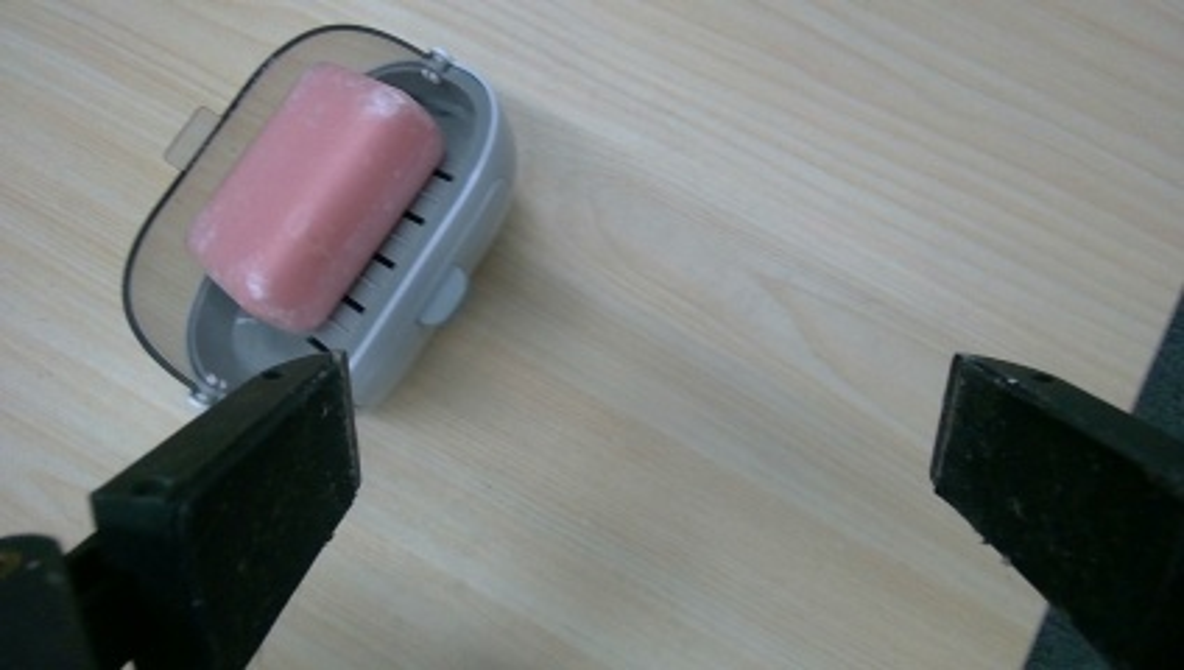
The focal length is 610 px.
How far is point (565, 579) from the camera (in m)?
0.217
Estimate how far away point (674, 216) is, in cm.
23.4
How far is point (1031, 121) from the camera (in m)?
0.238
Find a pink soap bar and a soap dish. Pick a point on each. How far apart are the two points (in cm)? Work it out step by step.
Pink soap bar: pixel (330, 174), depth ≈ 17.5 cm
Soap dish: pixel (202, 339), depth ≈ 19.0 cm
Difference across the image ≈ 6.7 cm
Depth difference = 19.0 - 17.5 = 1.5 cm
Distance = sqrt(difference across the image^2 + depth difference^2) = sqrt(6.7^2 + 1.5^2) = 6.9 cm
